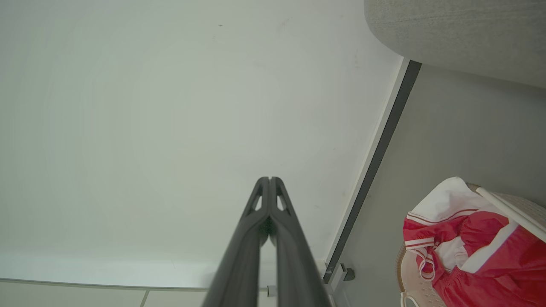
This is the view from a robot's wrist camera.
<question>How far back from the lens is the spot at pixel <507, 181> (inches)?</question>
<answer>15.3 inches</answer>
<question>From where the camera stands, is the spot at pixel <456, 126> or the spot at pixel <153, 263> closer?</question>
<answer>the spot at pixel <456, 126></answer>
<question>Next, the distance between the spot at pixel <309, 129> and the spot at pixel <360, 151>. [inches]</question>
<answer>8.7 inches</answer>
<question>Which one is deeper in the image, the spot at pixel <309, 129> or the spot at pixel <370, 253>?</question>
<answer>the spot at pixel <370, 253></answer>
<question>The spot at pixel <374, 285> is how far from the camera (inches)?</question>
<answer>31.5 inches</answer>
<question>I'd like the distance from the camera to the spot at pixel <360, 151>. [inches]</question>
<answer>30.2 inches</answer>
